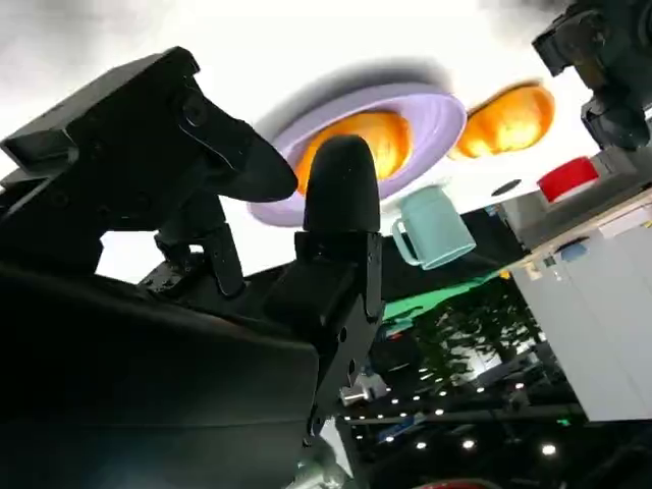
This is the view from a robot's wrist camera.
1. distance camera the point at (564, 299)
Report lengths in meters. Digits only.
2.29
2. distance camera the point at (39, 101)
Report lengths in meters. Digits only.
0.19
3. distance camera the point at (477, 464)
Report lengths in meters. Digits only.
4.21
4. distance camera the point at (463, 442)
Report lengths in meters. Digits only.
4.37
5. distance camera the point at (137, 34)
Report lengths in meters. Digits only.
0.18
